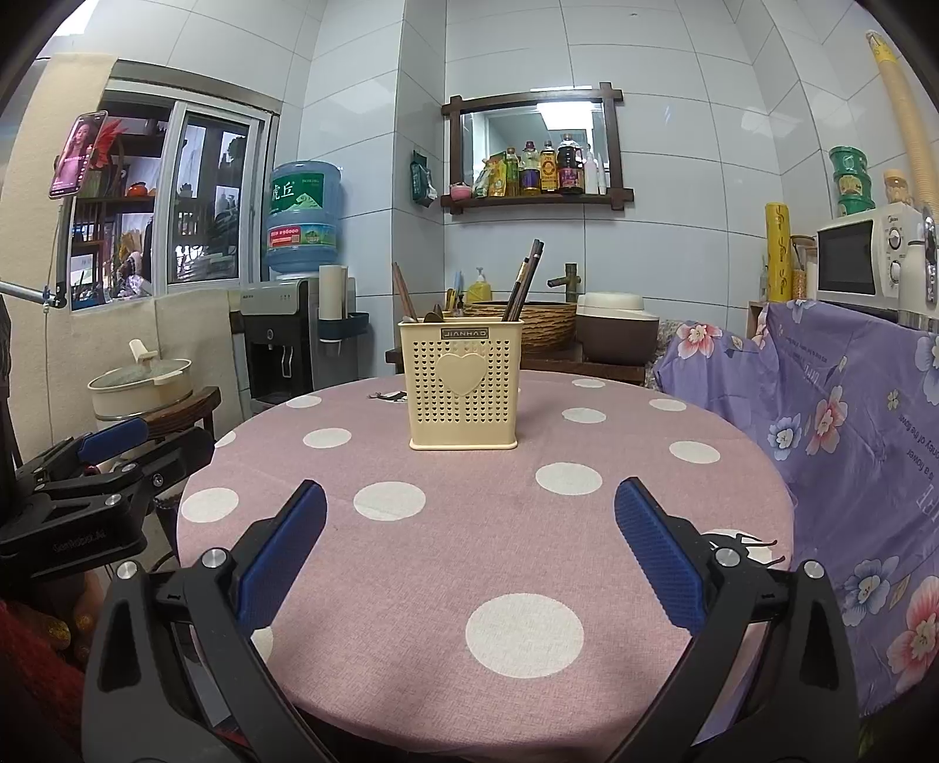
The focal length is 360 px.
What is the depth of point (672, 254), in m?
1.162
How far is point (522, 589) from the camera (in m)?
0.213
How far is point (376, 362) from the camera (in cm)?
124.8
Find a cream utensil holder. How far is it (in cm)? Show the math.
Position in the image: (461, 364)
Opposite edges: (460, 317), (460, 449)
Apparent span = 449 - 317 = 132 px
Physical span ≈ 15.9 cm
Distance = focal length * physical span / apparent span = 360 * 15.9 / 132 = 43.4 cm
